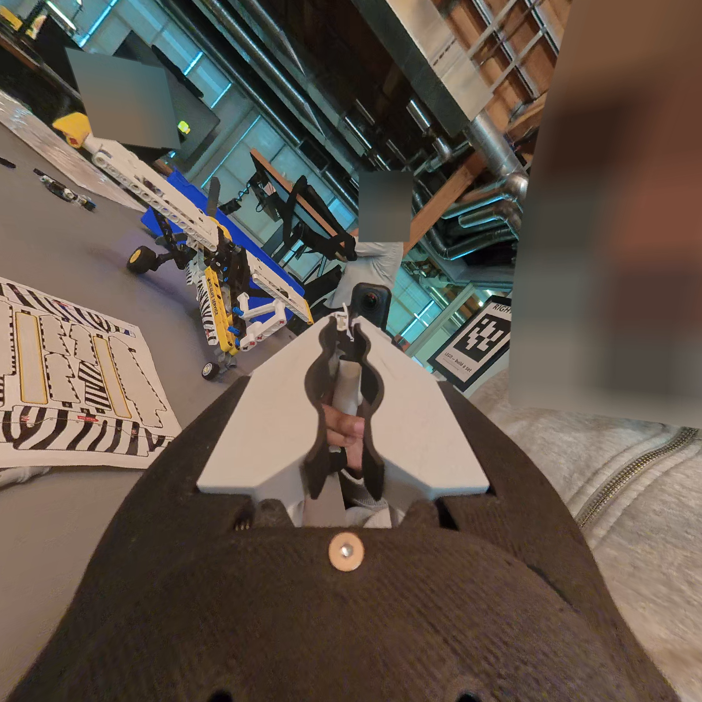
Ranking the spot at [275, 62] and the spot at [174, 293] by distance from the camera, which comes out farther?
Of the two, the spot at [275, 62] and the spot at [174, 293], the farther is the spot at [275, 62].
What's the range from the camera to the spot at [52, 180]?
The spot at [52, 180] sits 0.340 meters from the camera.
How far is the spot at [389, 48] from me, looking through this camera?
The spot at [389, 48] lies at roughly 2.307 meters from the camera.
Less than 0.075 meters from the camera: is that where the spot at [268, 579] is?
Yes
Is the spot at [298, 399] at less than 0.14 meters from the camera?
Yes
